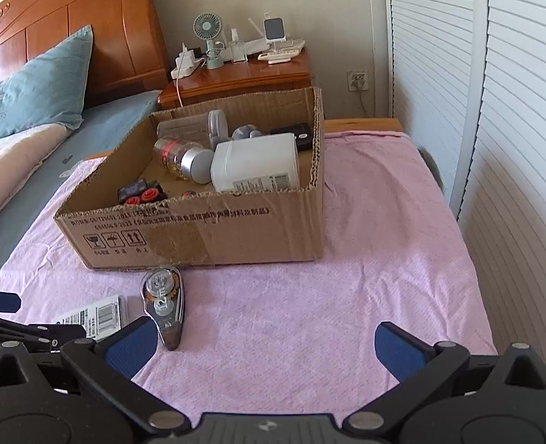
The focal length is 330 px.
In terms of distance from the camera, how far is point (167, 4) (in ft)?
3.576

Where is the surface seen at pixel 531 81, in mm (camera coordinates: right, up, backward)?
(355, 200, -333)

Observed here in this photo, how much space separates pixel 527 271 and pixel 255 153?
0.433m

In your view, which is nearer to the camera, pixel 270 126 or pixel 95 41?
pixel 270 126

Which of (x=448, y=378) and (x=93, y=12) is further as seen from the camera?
(x=93, y=12)

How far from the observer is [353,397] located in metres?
0.196

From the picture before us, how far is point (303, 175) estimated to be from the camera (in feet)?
1.212

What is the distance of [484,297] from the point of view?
1.832 feet

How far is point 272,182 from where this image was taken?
32.6cm

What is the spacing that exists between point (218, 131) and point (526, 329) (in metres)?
0.540

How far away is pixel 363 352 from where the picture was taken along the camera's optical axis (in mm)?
220

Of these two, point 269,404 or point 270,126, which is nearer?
point 269,404

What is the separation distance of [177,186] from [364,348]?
0.914 ft

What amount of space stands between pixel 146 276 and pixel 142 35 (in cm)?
107.1

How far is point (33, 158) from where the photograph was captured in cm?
79.2

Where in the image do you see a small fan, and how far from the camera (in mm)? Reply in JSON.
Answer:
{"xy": [206, 30], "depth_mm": 1031}

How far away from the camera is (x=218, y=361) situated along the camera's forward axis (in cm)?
23.4

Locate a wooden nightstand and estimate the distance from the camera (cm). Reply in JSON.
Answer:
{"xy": [261, 73], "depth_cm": 96.2}

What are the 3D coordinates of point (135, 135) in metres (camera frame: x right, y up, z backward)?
(-0.189, 0.122, -0.431)

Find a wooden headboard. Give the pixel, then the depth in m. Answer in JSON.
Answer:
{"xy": [52, 32], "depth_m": 1.002}

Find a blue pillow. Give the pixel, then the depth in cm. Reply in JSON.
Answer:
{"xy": [29, 87], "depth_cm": 90.4}
